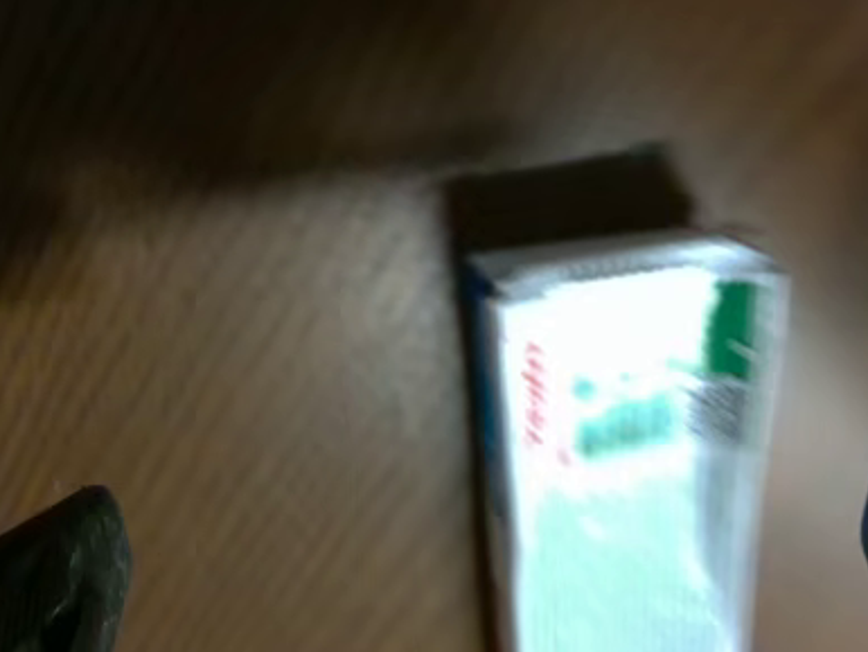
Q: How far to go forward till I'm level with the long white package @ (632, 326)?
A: 4.8 centimeters
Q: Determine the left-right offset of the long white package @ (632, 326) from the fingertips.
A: 2.8 centimeters right
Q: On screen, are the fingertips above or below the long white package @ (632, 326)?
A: below
